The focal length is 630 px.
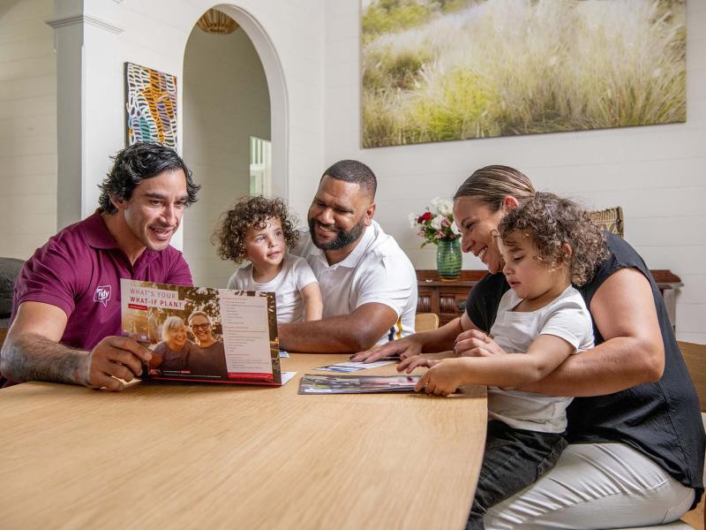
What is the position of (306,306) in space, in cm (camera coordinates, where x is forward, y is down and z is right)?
(244, 16, -18)

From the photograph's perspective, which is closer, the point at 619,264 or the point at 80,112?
the point at 619,264

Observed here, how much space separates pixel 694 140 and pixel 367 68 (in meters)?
2.41

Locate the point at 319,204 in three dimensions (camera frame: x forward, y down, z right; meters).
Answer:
(2.58, -0.25, -0.14)

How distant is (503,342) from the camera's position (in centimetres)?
166

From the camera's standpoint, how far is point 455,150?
15.5 feet

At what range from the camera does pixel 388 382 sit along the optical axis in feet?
4.93

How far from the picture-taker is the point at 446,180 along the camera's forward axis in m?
4.76

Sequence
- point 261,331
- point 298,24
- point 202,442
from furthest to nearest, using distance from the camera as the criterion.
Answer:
point 298,24 → point 261,331 → point 202,442

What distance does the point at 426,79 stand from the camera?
188 inches

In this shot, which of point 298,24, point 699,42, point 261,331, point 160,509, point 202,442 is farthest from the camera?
point 298,24

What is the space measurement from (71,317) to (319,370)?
820 mm

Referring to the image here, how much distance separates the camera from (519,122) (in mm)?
4508

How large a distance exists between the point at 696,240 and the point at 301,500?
13.5ft

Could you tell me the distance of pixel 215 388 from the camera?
1.48 metres

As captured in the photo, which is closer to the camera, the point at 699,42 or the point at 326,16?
the point at 699,42

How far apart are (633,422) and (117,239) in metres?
1.62

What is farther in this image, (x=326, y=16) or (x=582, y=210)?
(x=326, y=16)

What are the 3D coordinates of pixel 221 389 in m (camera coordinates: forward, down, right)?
(1.46, 0.29, -0.31)

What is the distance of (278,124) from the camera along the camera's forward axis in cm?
478

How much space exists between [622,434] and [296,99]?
3892 mm

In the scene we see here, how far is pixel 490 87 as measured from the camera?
457cm

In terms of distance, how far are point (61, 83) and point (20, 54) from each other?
3377 millimetres
